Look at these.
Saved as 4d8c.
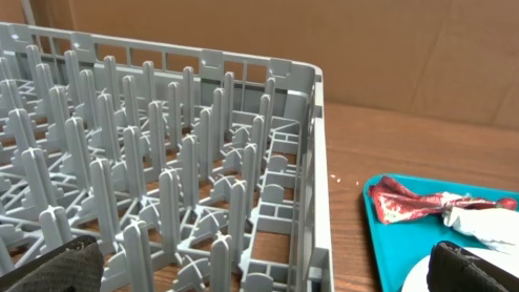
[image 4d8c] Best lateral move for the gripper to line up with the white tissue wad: right.
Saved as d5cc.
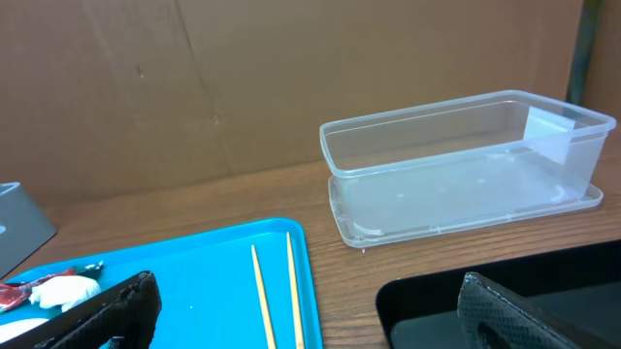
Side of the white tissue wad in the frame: left.
